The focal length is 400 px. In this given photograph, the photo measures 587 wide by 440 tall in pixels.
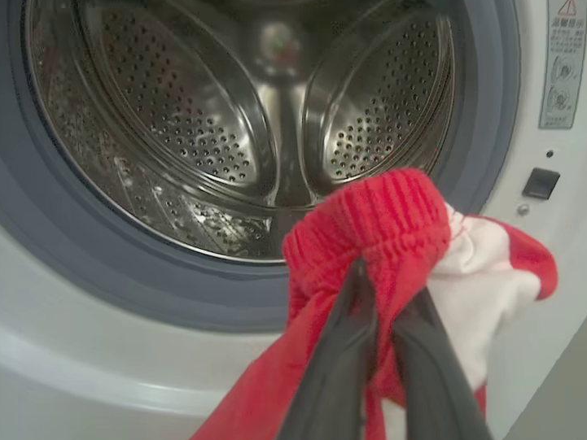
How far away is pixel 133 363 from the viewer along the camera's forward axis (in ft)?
1.15

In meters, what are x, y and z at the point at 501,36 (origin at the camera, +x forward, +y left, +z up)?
(0.208, -0.118, 0.107)

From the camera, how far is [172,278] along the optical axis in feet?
1.06

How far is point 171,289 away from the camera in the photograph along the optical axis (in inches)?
12.49

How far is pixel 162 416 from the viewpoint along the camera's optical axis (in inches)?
14.99

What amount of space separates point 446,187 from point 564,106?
0.09 meters

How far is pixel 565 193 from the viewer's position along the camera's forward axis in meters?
0.24

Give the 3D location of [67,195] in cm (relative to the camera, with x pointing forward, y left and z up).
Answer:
(30.4, 15.0, 1.6)

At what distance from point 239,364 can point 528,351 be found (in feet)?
0.81

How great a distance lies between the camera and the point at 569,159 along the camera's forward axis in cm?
23.2

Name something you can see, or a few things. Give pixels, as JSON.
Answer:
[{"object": "drum", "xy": [228, 104]}]

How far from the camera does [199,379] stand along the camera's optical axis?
1.151ft

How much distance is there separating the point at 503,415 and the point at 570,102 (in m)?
0.29

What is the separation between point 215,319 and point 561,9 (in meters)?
0.31

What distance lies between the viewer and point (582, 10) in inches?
7.43
